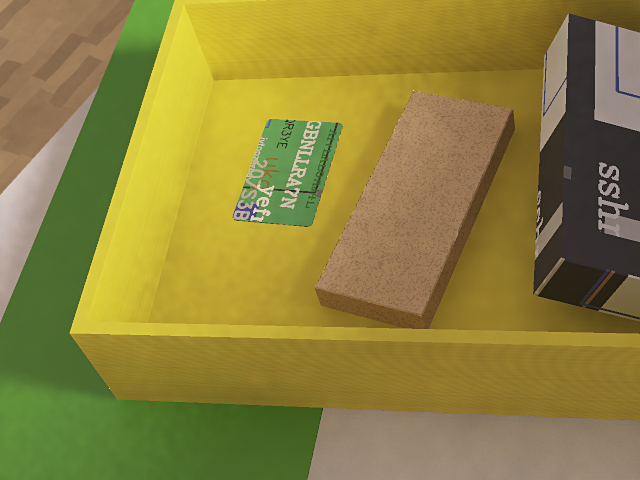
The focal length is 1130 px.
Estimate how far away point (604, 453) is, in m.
0.58
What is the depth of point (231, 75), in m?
0.79
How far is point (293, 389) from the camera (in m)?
0.62
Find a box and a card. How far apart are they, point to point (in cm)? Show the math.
Box: pixel (417, 211), depth ≈ 66.9 cm
Card: pixel (288, 172), depth ≈ 73.4 cm
Gap in the image plane ≈ 8.3 cm
Depth gap = 73.4 − 66.9 = 6.5 cm
Straight-line distance = √(gap in the image plane² + depth gap²) = √(8.3² + 6.5²) = 10.5 cm
